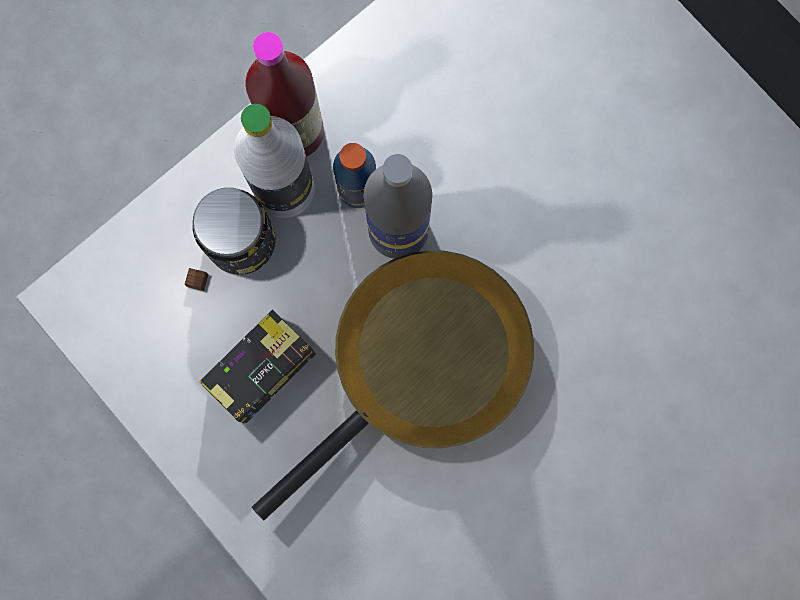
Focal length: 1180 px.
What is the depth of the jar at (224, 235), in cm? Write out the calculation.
Actual size ≈ 8.4 cm
Edges: (201, 249), (265, 213)
Size in pixels = √((265 - 201)² + (249 - 213)²) = 73 px
Distance from the camera = focal length · actual size / size in pixels = 1180 · 8.4 / 73 = 135.8 cm
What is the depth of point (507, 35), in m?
1.521
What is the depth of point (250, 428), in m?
1.448
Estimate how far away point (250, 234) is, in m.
1.363
